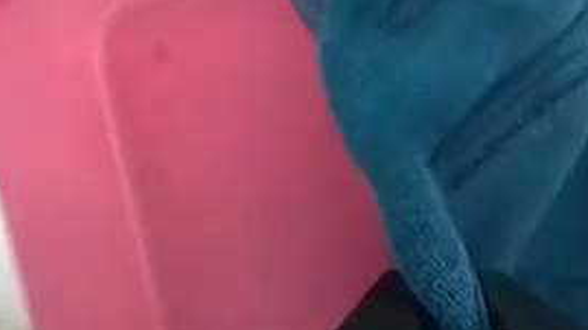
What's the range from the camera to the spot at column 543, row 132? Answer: 11.1 cm
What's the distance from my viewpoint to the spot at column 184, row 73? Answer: 22.1 cm
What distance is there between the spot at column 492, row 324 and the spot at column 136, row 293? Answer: 15.8 cm
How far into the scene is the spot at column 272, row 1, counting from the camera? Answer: 21.9 cm
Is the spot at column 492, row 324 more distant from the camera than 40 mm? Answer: yes
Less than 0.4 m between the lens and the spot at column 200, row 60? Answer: yes
